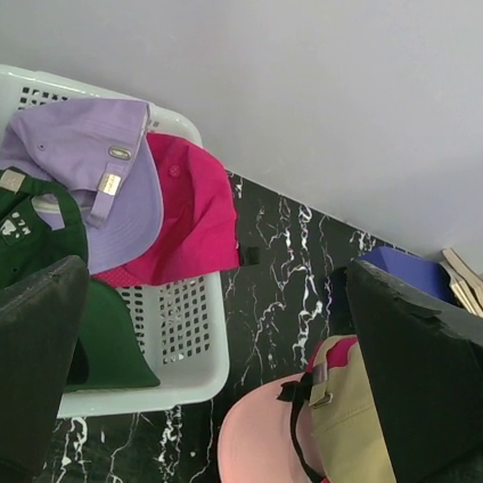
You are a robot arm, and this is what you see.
(1) In the picture, does the path from the green hat at pixel [14, 243] to the lavender hat at pixel [82, 144] go down or up?
Solution: Up
(2) Left or right: in which direction does the green hat at pixel [14, 243] need to move to be horizontally centred, with the camera kept still?
Solution: Right
(3) Would you say my fingertips are to the right of the lavender hat at pixel [82, 144]?
Solution: Yes
